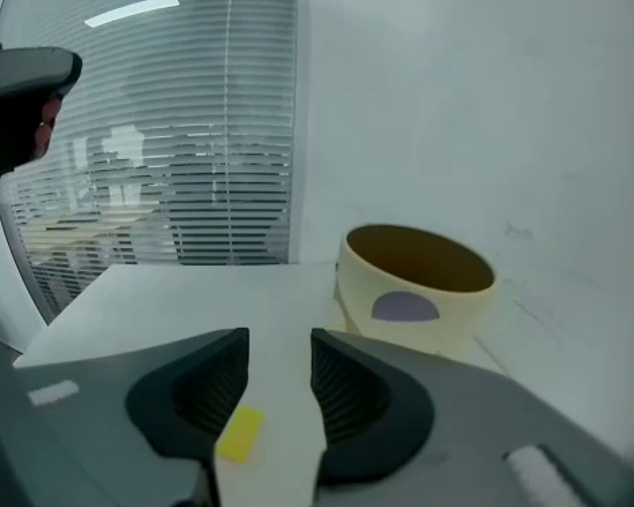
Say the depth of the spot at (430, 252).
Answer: Roughly 11.4 inches from the viewpoint.
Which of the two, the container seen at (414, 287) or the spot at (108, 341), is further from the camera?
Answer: It would be the spot at (108, 341).
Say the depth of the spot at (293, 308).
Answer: About 15.4 inches from the camera.
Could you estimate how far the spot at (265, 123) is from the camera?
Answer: Around 15.7 inches.
